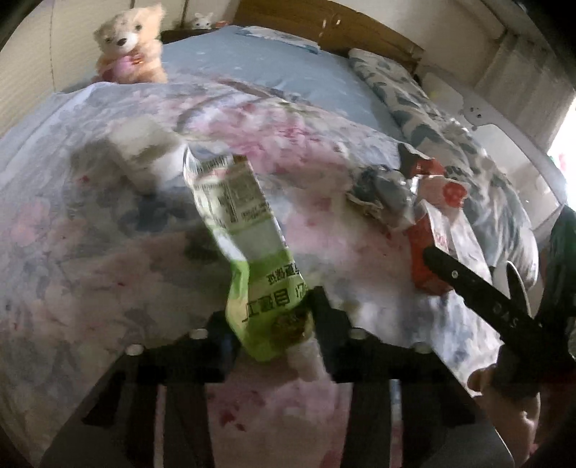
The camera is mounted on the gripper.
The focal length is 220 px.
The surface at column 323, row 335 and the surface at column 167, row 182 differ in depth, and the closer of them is the surface at column 323, row 335.
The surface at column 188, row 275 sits 12.7 cm from the camera.
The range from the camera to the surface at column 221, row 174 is 11.8 cm.
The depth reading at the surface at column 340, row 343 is 7.3 cm.
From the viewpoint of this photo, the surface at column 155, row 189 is 14.8 cm away.
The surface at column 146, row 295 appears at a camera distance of 11.3 cm.
